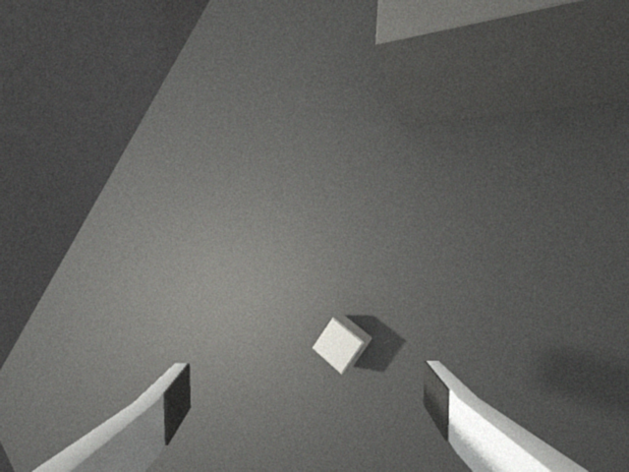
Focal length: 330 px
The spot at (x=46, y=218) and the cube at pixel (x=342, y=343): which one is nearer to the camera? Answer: cube at pixel (x=342, y=343)
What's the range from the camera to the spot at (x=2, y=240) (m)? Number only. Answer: 1.940
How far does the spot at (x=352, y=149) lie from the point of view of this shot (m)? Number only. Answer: 0.256
